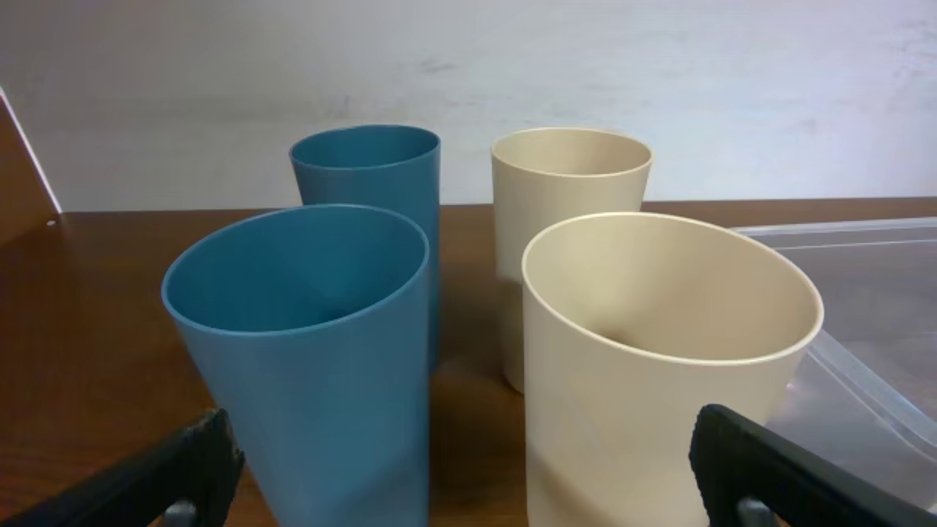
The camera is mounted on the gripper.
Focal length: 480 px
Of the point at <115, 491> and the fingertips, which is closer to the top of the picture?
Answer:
The fingertips
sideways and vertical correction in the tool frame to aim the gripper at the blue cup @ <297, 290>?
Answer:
Left by 2.9 inches, down by 1.2 inches
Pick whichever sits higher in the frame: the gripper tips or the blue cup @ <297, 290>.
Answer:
The blue cup @ <297, 290>
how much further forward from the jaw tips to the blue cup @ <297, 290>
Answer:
4.4 inches
